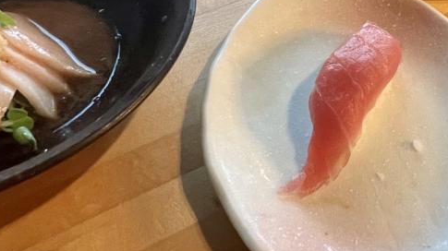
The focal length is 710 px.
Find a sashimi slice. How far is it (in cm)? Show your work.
Pixel: (345, 103)
Opposite edges: (302, 196), (380, 28)
Size in the image = sqrt((380 - 302)^2 + (196 - 28)^2) = 185 px
True size ≈ 7.7 cm
Distance = focal length * true size / size in the image = 710 * 7.7 / 185 = 29.6 cm
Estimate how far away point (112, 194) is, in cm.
28.9
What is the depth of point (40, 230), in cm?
27.7
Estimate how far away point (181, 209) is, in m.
0.284
